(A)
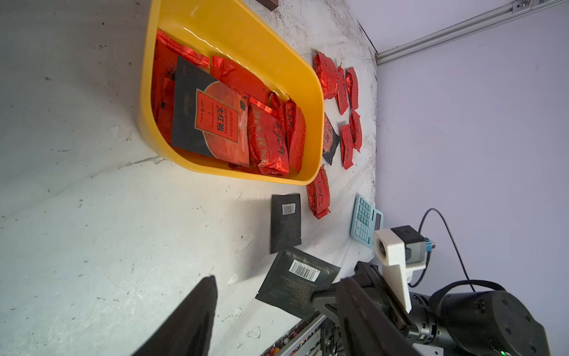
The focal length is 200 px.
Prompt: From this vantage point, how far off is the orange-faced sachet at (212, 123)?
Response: 190 mm.

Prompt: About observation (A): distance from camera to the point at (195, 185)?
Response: 231 mm.

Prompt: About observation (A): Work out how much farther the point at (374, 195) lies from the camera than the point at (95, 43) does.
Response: 569 mm.

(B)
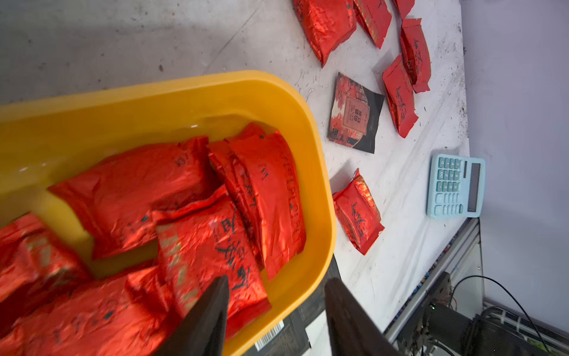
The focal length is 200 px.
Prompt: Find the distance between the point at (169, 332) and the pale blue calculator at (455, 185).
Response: 518 mm.

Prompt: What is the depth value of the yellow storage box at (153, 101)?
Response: 106 mm.

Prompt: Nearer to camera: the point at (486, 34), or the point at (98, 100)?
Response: The point at (98, 100).

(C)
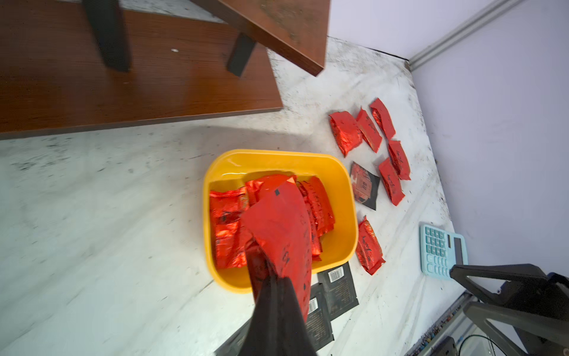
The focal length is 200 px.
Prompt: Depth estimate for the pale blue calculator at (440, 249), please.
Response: 535 mm.

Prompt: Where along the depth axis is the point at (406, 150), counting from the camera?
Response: 583 mm.

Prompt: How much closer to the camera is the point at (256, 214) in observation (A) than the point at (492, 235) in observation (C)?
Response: 276 mm.

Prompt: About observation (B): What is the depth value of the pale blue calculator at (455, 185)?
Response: 406 mm.

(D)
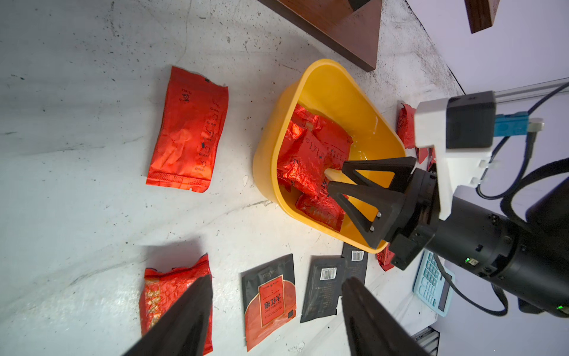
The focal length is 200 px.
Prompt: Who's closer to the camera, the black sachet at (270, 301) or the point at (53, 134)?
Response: The point at (53, 134).

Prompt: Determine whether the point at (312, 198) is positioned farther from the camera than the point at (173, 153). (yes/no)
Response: Yes.

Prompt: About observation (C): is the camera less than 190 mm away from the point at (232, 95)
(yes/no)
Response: No.

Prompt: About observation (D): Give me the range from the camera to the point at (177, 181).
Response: 187 mm.

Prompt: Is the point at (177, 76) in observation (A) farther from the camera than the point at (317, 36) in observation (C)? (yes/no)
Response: No.

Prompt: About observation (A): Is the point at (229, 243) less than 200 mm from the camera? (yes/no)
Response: No.

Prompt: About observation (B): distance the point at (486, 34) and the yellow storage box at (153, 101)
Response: 631 mm.

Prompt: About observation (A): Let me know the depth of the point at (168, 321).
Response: 68 mm.

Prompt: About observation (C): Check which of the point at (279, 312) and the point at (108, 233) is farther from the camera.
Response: The point at (108, 233).

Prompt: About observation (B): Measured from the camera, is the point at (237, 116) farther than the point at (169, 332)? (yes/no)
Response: Yes.

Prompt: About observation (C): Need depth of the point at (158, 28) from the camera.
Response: 287 mm.

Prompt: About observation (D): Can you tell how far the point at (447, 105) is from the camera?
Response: 144 mm.

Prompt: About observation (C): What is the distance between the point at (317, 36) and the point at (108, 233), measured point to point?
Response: 321 mm.

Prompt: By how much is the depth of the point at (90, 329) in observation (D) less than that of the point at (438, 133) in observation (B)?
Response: 240 mm.

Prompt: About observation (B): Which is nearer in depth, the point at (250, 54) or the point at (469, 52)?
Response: The point at (250, 54).

